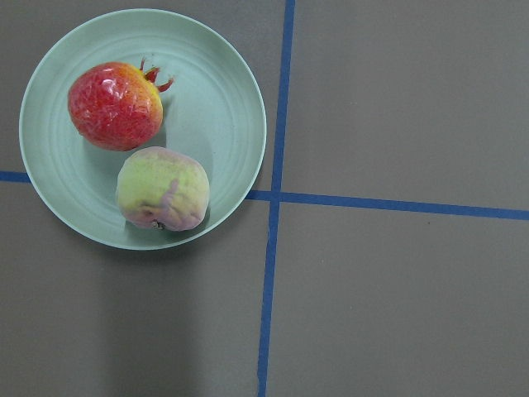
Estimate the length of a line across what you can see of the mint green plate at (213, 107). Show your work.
Physical size ≈ 22.8 cm
Edge pixels: (20, 129), (265, 129)
Size in the image = 265 − 20 = 245 px
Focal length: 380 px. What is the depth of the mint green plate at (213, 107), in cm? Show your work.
Distance from the camera = focal length × physical size ÷ size in the image = 380 × 22.8 ÷ 245 = 35.4 cm
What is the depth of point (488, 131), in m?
0.409
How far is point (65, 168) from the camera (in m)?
0.365
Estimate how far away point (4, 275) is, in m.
0.367
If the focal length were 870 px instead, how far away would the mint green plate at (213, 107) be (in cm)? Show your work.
Distance from the camera = focal length × physical size ÷ size in the image = 870 × 22.8 ÷ 245 = 81.0 cm
